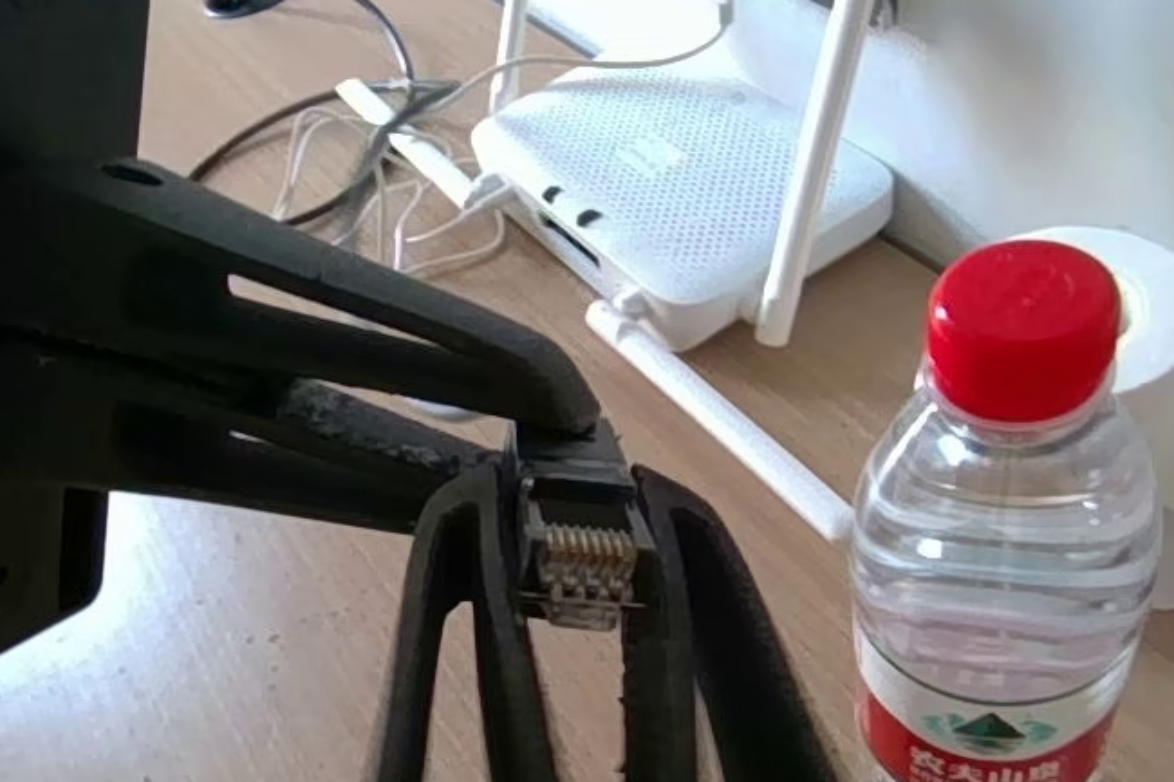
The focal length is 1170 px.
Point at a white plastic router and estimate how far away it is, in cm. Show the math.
Pixel: (692, 195)
Edge pixels: (516, 220), (883, 223)
Span in pixels = √((883 - 516)² + (223 - 220)²) = 367 px
Real span ≈ 16.3 cm
Depth = focal length × real span / span in pixels = 1170 × 16.3 / 367 = 52.0 cm
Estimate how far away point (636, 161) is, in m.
0.513
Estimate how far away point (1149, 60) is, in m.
0.377
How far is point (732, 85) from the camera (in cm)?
52.6
